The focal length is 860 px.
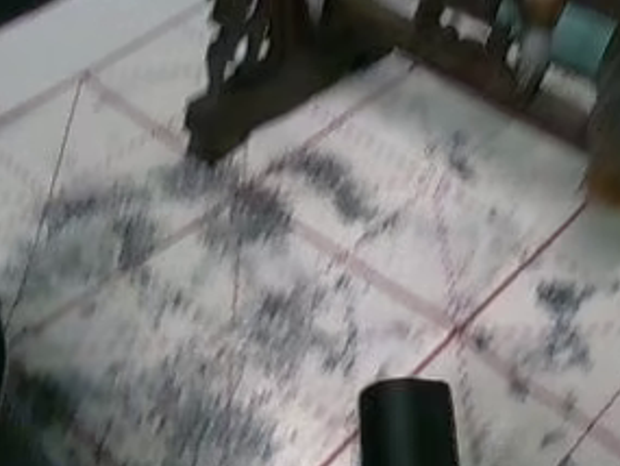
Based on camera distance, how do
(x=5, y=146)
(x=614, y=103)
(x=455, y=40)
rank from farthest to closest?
(x=5, y=146), (x=455, y=40), (x=614, y=103)

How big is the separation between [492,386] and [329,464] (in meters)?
0.05

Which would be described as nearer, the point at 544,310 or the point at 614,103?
the point at 614,103

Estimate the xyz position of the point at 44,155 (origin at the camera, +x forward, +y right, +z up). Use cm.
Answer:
(32.7, -9.8, 2.9)

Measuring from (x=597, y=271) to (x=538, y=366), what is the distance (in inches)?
1.78

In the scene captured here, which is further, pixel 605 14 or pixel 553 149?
pixel 553 149

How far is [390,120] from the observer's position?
1.095 ft

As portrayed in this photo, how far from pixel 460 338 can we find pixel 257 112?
0.387ft

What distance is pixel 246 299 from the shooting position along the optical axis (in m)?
0.28

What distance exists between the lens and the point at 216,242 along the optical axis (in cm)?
29.5

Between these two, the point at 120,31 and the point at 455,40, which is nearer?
the point at 455,40

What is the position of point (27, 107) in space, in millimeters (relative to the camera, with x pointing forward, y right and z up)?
(346, -111, 49)

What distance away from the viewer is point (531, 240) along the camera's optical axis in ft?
0.95

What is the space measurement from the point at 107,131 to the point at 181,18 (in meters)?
0.08

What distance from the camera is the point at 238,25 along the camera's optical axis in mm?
298

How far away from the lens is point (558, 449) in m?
0.24

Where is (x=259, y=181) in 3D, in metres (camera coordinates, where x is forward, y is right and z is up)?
(0.314, -0.018, 0.019)

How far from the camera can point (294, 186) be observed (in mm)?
312

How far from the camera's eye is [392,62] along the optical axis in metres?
0.36

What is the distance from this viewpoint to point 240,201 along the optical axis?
12.12 inches

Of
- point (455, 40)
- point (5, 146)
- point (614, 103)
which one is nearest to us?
point (614, 103)

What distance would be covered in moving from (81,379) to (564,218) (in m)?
0.17

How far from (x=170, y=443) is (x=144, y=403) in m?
0.02
